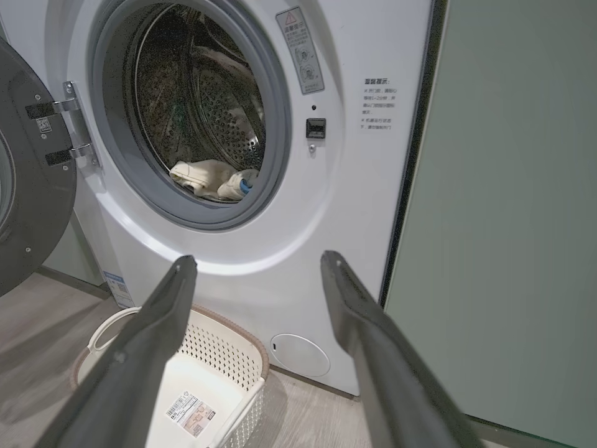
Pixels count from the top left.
Question: distance from camera to the clothes near (208, 177)?
A) 112.8 centimetres
B) 54.3 centimetres
Answer: B

Question: What's the distance to the basket near (230, 340) from the camera position?
A) 53.5 centimetres
B) 37.8 centimetres
C) 26.7 centimetres
Answer: A

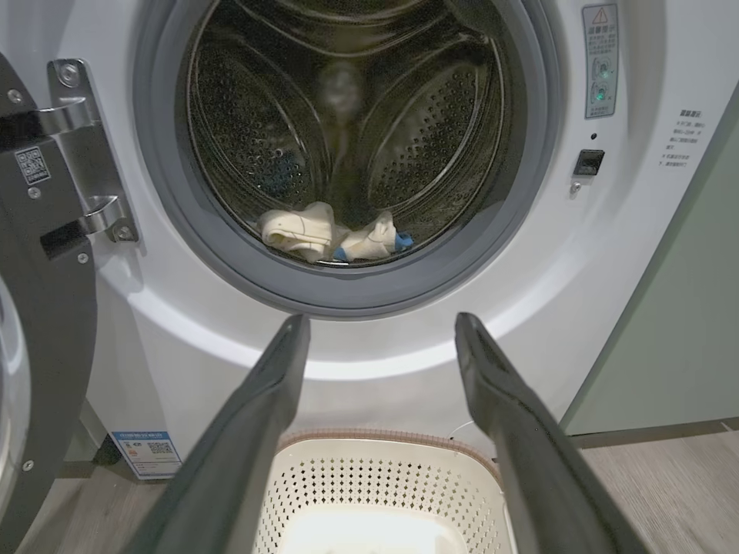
Question: distance from camera to the surface at (249, 302)?
A) 64.7 centimetres
B) 38.4 centimetres
Answer: B

Question: What's the distance to the door near (45, 322) from the camera position?
A) 52.4 centimetres
B) 106.5 centimetres
C) 25.8 centimetres
Answer: C

